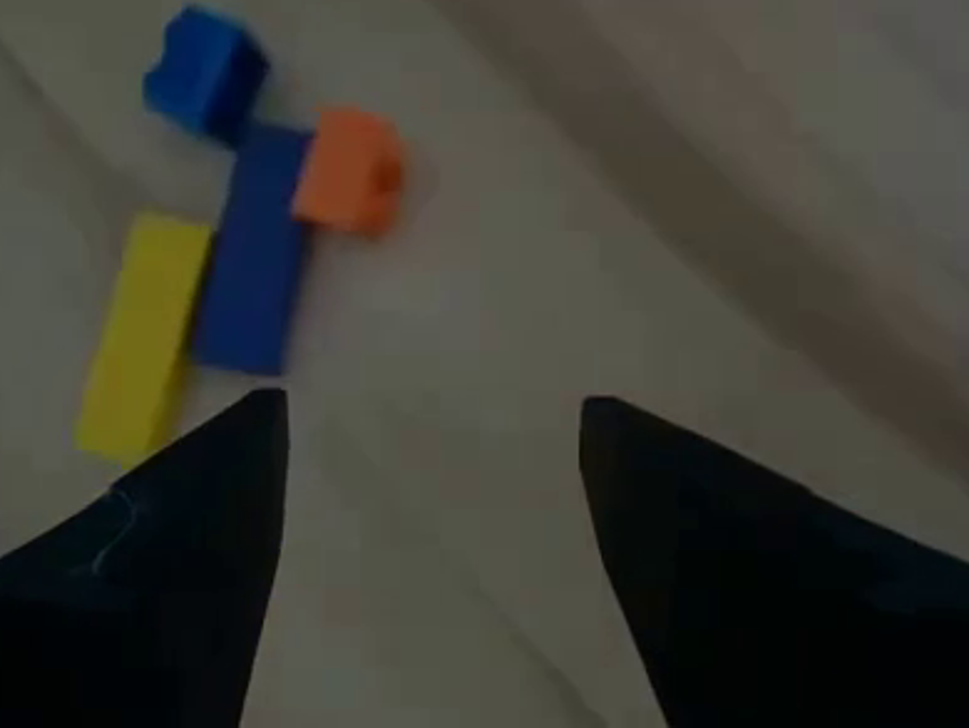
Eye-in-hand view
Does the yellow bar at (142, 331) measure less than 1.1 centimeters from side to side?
No.
